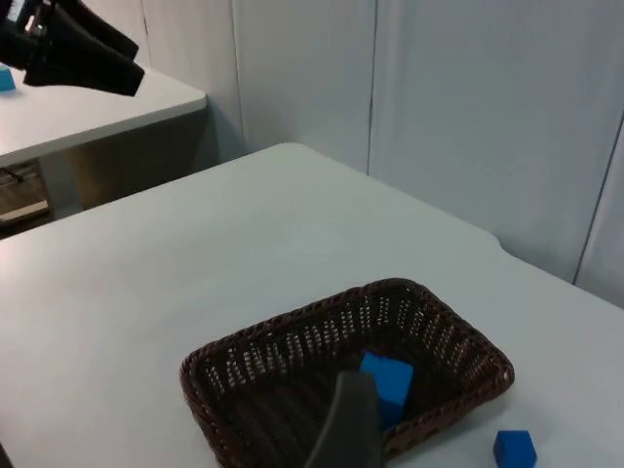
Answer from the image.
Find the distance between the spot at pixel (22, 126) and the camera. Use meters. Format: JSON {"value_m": 1.217}
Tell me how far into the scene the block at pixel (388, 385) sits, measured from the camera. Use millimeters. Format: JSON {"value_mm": 564}
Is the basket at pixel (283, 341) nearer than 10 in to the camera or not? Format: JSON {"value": false}
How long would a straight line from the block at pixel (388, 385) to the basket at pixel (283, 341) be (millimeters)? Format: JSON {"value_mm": 129}
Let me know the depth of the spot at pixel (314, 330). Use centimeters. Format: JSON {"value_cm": 65.2}
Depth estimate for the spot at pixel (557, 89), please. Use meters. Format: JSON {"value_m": 0.745}
